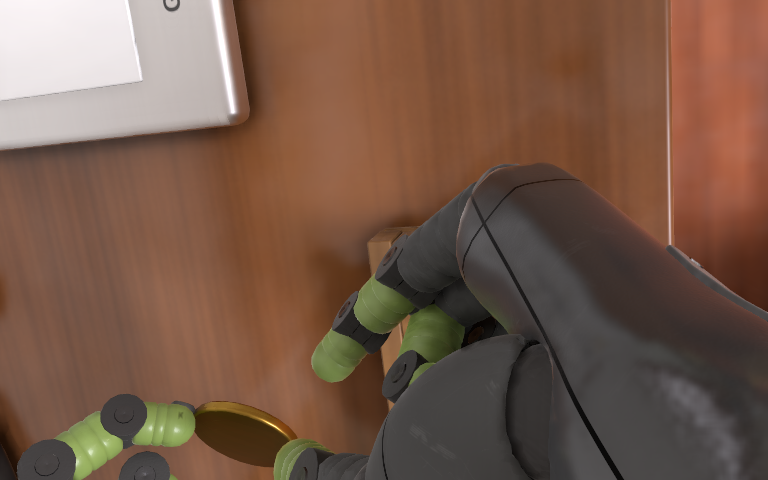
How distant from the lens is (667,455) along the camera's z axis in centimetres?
7.3

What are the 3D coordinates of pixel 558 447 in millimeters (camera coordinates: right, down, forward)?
(23, 28, 85)

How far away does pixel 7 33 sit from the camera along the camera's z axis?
277 mm

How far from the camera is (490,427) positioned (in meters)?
0.096

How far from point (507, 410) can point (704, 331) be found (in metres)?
0.031

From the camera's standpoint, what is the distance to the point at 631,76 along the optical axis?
23.6cm

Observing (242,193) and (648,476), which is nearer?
(648,476)

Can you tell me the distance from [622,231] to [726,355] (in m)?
0.036

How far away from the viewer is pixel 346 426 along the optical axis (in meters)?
0.306

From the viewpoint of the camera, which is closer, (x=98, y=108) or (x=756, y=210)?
(x=98, y=108)

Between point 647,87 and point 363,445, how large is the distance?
20.1 cm

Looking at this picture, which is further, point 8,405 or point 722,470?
point 8,405

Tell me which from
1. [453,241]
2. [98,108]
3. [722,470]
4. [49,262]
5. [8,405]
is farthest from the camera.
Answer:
[8,405]

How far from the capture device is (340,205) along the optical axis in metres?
0.279

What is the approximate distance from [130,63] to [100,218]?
8.7 centimetres

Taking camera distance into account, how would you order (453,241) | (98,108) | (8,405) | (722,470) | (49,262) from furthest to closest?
(8,405) > (49,262) > (98,108) > (453,241) > (722,470)

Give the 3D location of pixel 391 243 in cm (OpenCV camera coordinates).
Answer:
(0.3, 0.1, 25.0)

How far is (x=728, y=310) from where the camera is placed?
0.087 m

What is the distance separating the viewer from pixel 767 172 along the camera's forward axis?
0.912m

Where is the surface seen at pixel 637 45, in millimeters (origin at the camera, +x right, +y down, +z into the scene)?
(92, -71, 233)

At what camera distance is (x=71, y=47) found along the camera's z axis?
0.270 m

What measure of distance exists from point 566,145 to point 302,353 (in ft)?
0.499

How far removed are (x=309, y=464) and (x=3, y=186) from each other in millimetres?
258
